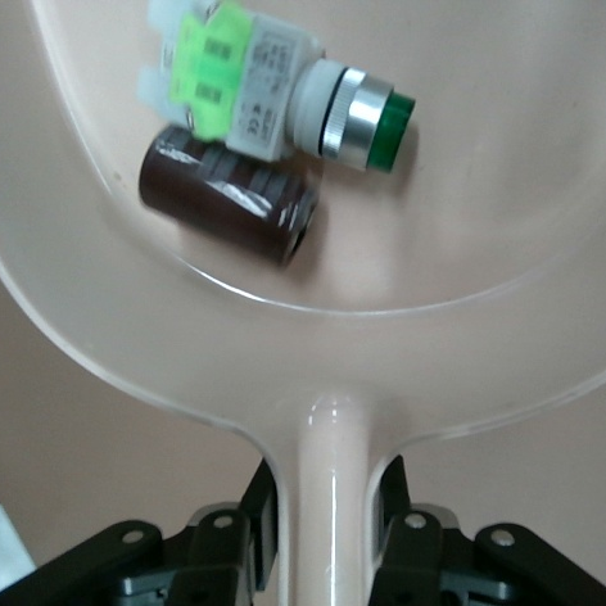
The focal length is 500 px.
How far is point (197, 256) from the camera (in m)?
0.19
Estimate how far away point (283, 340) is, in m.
0.18
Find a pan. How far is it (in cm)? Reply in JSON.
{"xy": [525, 194], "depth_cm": 18.1}
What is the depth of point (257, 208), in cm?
17.6
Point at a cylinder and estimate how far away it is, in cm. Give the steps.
Pixel: (230, 198)
Edge pixels: (144, 160), (306, 228)
Size in the image = sqrt((306 - 144)^2 + (228 - 160)^2) = 176 px
Real size: about 6.0 cm
Depth = focal length * real size / size in the image = 500 * 6.0 / 176 = 17.0 cm
